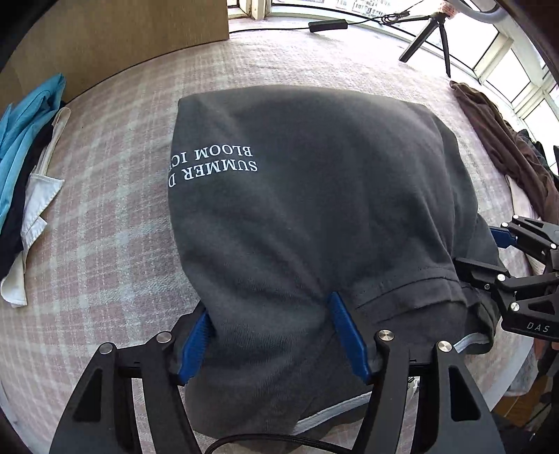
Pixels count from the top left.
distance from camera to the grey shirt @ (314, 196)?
4.9 in
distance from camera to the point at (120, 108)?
8.3 in
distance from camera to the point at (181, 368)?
2.4 in
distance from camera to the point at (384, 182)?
4.8 in
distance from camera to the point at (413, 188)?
4.7 in
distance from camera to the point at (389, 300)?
4.4 in
